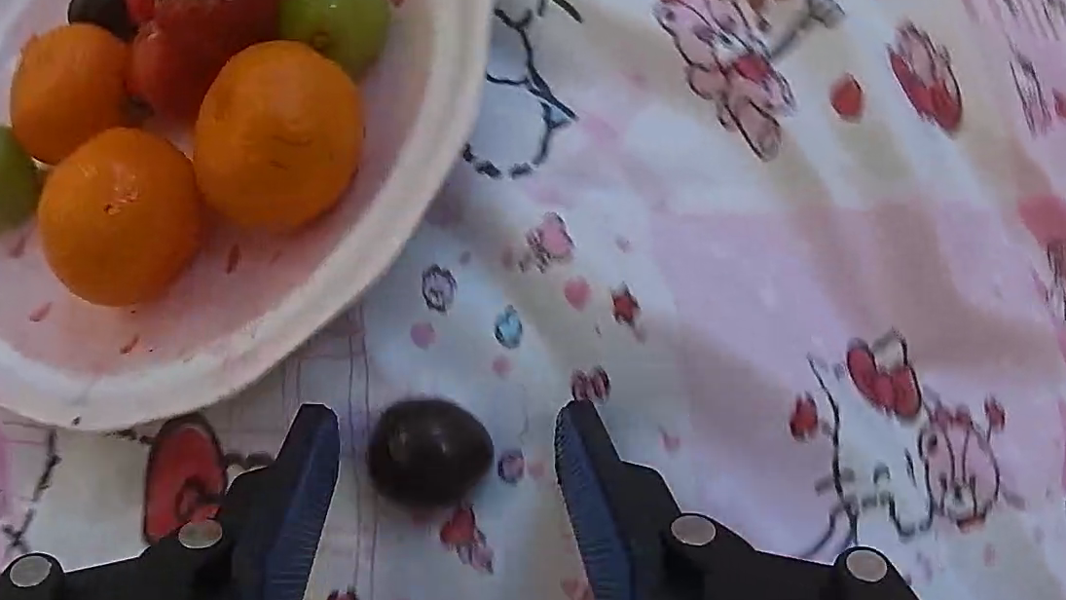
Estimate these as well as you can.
Q: How wide does the hand have to open to take the dark grape, in m?
A: Somewhere near 0.025 m.
Q: please estimate depth for the dark grape
In m, please.
A: Looks like 0.114 m.
